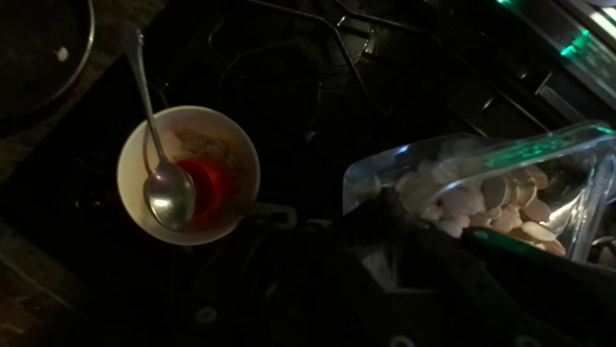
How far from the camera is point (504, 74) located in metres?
0.41

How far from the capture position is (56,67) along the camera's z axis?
0.40m

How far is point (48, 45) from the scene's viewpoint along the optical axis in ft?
1.33

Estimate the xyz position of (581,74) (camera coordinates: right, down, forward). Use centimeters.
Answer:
(31.4, -11.6, 41.1)

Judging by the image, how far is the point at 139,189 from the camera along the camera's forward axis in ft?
0.98

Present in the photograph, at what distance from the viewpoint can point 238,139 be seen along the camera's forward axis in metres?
0.30

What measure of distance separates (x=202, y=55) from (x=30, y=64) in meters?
0.20

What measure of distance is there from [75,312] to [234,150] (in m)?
0.27

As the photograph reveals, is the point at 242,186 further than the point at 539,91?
No

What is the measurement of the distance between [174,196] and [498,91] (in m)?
0.37

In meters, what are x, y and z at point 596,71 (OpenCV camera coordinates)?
(0.333, -0.120, 0.411)

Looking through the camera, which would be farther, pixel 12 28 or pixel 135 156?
pixel 12 28

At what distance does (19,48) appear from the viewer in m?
0.40

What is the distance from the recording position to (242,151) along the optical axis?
305 millimetres

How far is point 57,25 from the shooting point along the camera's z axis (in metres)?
0.41

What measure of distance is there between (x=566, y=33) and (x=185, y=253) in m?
0.50

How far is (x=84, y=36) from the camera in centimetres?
38.7

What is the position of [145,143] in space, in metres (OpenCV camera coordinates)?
(-0.138, -0.026, 0.294)

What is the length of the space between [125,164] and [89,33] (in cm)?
18.6

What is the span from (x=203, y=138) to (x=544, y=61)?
396mm
